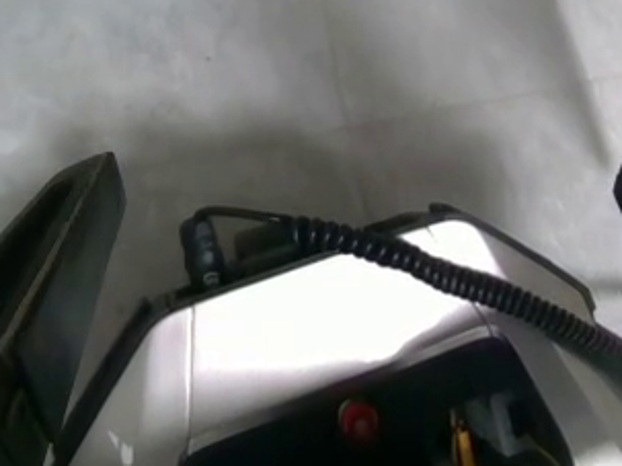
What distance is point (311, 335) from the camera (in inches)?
18.12

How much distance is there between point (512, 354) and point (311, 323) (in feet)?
0.499

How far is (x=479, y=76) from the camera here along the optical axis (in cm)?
73.1

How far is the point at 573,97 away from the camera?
766mm

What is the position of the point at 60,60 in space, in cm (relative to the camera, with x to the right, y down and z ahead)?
(-23.4, -16.1, 61.6)

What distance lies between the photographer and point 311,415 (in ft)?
1.538

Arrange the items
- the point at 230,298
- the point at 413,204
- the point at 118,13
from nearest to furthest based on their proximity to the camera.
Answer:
the point at 230,298, the point at 118,13, the point at 413,204

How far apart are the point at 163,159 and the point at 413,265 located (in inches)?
11.88

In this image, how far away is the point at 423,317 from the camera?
1.567ft

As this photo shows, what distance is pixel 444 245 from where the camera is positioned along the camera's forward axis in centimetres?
48.1

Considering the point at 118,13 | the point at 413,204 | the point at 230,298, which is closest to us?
the point at 230,298

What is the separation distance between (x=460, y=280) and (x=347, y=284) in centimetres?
8.2

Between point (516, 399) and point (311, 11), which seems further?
point (311, 11)

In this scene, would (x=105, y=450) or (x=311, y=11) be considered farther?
(x=311, y=11)

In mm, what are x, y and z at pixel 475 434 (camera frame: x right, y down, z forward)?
(119, 146, 489)

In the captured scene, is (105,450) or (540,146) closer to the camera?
(105,450)

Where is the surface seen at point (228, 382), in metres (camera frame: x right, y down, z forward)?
(-0.056, 0.101, 0.455)

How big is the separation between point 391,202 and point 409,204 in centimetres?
2.1

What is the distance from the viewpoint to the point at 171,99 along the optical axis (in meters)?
0.648

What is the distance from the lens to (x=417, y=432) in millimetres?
481

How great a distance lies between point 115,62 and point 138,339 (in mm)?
306

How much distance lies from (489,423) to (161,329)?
0.803 ft

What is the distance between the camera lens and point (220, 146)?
667 millimetres
